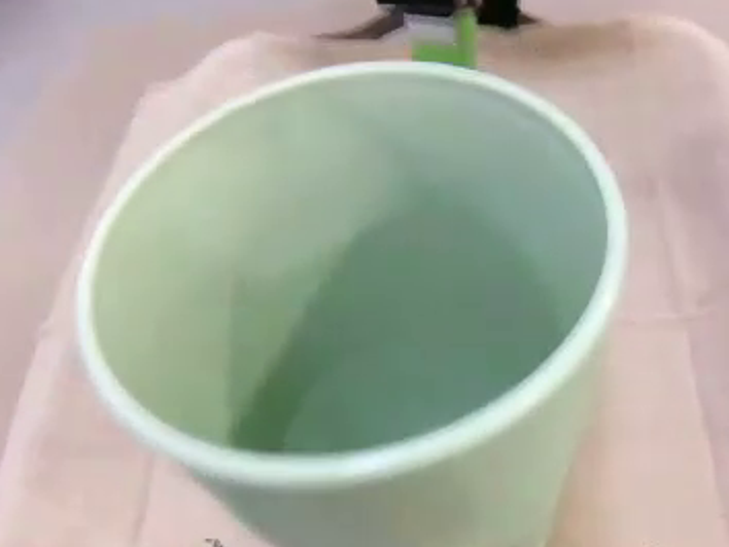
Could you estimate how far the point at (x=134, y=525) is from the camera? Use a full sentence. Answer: The point at (x=134, y=525) is at a depth of 10.0 inches.
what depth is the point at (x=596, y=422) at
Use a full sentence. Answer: The point at (x=596, y=422) has a depth from the camera of 9.8 inches.
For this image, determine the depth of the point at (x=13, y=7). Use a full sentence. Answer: The range from the camera to the point at (x=13, y=7) is 117.5 inches.
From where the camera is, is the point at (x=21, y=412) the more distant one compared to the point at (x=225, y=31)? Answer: No.
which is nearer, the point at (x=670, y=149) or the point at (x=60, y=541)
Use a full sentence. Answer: Of the point at (x=670, y=149) and the point at (x=60, y=541), the camera is closer to the point at (x=60, y=541).
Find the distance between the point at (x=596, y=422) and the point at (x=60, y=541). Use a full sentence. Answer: The straight-line distance between the point at (x=596, y=422) and the point at (x=60, y=541) is 8.0 inches.
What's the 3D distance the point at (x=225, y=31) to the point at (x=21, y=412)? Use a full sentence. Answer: The 3D distance between the point at (x=225, y=31) and the point at (x=21, y=412) comes to 11.9 inches.
